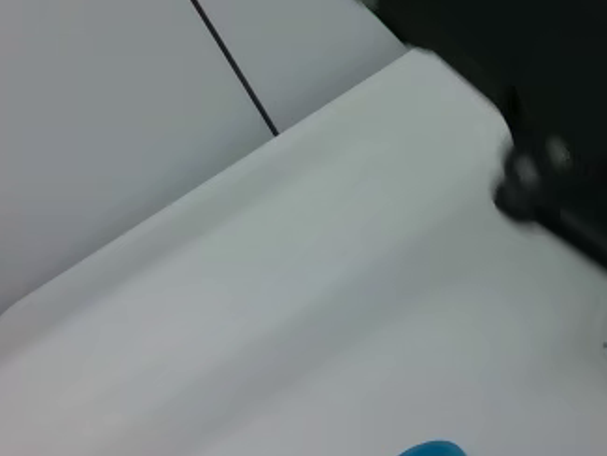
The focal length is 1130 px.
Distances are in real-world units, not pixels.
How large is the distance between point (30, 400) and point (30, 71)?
0.819ft

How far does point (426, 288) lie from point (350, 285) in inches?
2.22

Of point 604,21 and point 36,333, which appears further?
point 36,333

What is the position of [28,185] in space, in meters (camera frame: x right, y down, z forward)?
(-0.191, -0.030, 0.813)

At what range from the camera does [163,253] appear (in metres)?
0.744

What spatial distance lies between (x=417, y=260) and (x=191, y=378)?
0.126 meters

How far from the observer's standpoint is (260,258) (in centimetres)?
65.0

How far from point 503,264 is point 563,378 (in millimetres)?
99

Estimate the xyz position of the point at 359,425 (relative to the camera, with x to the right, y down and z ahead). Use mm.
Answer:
(22, 78, 454)

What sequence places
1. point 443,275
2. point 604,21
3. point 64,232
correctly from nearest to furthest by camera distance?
1. point 604,21
2. point 443,275
3. point 64,232

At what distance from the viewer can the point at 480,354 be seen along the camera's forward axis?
1.478 feet

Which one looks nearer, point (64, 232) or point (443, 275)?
point (443, 275)

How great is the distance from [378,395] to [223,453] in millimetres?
75

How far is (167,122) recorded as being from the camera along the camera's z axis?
0.834m

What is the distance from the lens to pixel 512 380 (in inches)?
16.71

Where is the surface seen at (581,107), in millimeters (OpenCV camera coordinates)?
(77, -33, 307)

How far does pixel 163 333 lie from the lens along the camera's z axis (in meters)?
0.635

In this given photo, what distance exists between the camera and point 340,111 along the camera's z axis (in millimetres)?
804

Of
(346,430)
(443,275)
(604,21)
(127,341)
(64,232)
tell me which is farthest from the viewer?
(64,232)

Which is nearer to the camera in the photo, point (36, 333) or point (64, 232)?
point (36, 333)

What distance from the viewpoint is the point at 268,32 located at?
840 millimetres

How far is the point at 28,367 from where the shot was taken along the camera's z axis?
698 mm

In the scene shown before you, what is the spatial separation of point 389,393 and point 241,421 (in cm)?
7.8
